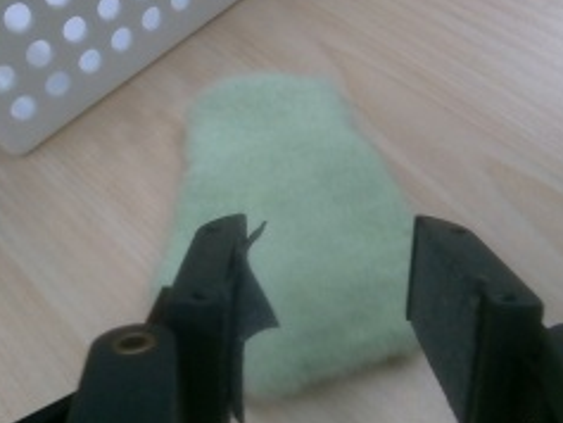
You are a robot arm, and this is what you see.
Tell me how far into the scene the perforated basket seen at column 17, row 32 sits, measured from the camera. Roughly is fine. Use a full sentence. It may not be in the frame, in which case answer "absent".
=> The perforated basket seen at column 17, row 32 appears at a camera distance of 16 cm.
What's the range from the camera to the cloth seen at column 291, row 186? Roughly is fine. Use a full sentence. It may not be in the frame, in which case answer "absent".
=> The cloth seen at column 291, row 186 appears at a camera distance of 18 cm.
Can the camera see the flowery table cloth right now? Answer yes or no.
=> no
